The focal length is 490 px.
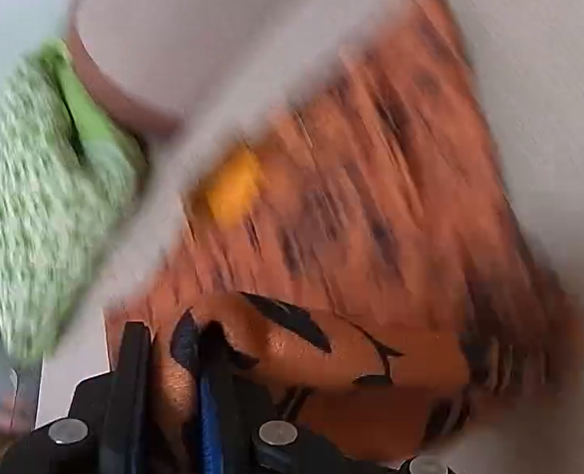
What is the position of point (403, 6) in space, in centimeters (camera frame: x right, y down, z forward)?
(8.9, -16.2, 32.7)

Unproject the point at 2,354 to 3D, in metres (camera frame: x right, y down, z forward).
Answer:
(-0.845, 0.373, 1.274)

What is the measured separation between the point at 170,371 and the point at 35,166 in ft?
2.336

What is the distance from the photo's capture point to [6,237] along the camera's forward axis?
29.76 inches

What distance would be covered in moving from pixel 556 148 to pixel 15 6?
1033mm

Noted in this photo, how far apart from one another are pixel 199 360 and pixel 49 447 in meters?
0.037

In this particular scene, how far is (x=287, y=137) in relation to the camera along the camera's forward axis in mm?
388

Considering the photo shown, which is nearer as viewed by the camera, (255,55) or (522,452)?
(522,452)

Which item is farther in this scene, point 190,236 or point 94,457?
point 190,236

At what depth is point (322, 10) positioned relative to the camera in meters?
0.433

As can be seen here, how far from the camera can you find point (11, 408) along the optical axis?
121.9 centimetres

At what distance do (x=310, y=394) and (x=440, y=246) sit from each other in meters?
0.149

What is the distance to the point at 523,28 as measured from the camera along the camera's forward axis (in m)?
0.241

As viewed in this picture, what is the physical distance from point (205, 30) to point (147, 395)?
0.602m

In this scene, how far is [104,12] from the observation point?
0.611 metres

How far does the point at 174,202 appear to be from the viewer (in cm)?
60.9

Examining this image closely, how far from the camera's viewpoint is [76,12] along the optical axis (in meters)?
0.648

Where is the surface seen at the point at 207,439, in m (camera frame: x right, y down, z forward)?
(-0.013, 0.035, 0.078)

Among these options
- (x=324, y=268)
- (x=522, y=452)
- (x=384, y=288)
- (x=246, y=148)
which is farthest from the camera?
(x=246, y=148)

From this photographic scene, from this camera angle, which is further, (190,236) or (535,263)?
(190,236)

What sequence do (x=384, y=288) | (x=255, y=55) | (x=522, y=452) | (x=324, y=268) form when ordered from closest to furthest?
(x=522, y=452) → (x=384, y=288) → (x=324, y=268) → (x=255, y=55)

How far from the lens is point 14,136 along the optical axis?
2.368 ft

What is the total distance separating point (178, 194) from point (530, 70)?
1.516 feet
